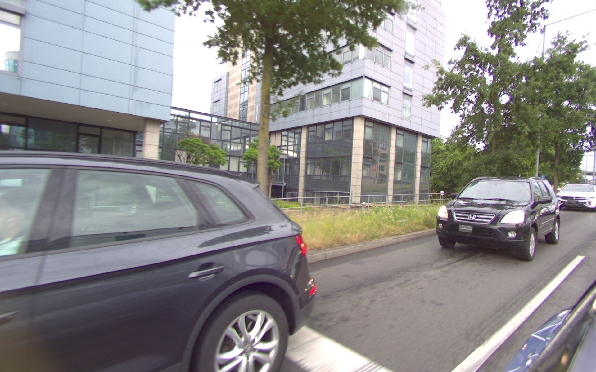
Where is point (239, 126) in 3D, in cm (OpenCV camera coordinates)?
(-643, -641, 3641)

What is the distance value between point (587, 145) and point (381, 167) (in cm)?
1736

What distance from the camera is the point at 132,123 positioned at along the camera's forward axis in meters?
18.9

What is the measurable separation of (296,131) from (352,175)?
996 cm

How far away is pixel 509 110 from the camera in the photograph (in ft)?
61.7

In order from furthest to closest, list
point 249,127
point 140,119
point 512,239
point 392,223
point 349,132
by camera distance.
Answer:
point 249,127 > point 349,132 > point 140,119 > point 392,223 > point 512,239

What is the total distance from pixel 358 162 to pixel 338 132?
6.04 metres

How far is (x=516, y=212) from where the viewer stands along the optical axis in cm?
600

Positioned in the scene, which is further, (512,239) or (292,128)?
(292,128)

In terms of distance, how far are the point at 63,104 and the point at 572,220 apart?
22.6 m

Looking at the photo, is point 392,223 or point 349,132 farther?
point 349,132

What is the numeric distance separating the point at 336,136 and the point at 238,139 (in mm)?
16408

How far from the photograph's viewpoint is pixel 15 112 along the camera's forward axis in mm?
17384

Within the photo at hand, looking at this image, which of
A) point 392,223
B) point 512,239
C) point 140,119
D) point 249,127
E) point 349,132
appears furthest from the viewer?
point 249,127

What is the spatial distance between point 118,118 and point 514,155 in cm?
2084

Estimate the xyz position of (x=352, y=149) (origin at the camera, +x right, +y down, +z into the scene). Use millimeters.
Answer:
(5385, -2876, 28234)

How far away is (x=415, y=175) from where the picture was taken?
1314 inches

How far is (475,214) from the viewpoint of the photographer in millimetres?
6628

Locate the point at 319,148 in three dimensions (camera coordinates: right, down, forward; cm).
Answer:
(264, -341, 3175)

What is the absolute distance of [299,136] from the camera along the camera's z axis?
38.8 metres

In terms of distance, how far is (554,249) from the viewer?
6.95 m

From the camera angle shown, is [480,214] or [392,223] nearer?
[480,214]

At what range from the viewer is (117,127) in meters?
20.7
